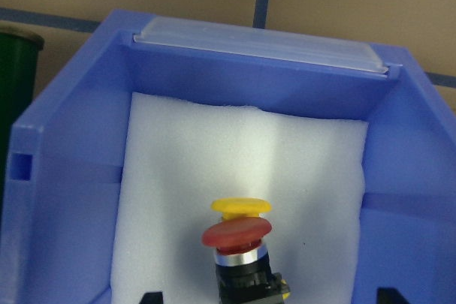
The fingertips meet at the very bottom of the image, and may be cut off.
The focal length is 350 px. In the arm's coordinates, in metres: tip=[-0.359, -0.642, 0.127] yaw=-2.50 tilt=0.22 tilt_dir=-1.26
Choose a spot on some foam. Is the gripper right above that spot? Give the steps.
Foam: pixel (192, 154)
Where the gripper would land: (259, 282)
Gap right in the picture ~ -0.039 m
Gap up in the picture ~ 0.079 m
Picture right, in the arm's axes = (cos(yaw), sin(yaw)) = (cos(-2.50), sin(-2.50)) = (-0.801, -0.598)
Picture up, in the arm's axes = (-sin(yaw), cos(yaw)) = (0.598, -0.801)
Move = gap right * picture right + gap up * picture up = -0.039 * (-0.801, -0.598) + 0.079 * (0.598, -0.801) = (0.078, -0.040) m
Target = tip + move = (-0.359, -0.642) + (0.078, -0.040) = (-0.281, -0.682) m
Distance to move = sqrt(0.078**2 + (-0.040)**2) = 0.088 m
Lined up (within 0.02 m)? 0.088 >= 0.02, so no
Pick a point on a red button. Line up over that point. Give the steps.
Red button: pixel (237, 235)
Where the gripper would land: (259, 282)
Gap right in the picture ~ -0.012 m
Gap up in the picture ~ 0.026 m
Picture right, in the arm's axes = (cos(yaw), sin(yaw)) = (cos(-2.50), sin(-2.50)) = (-0.801, -0.598)
Picture up, in the arm's axes = (-sin(yaw), cos(yaw)) = (0.598, -0.801)
Move = gap right * picture right + gap up * picture up = -0.012 * (-0.801, -0.598) + 0.026 * (0.598, -0.801) = (0.025, -0.014) m
Target = tip + move = (-0.359, -0.642) + (0.025, -0.014) = (-0.334, -0.656) m
Distance to move = sqrt(0.025**2 + (-0.014)**2) = 0.029 m
Lined up before the move (within 0.02 m)? 0.029 >= 0.02, so no
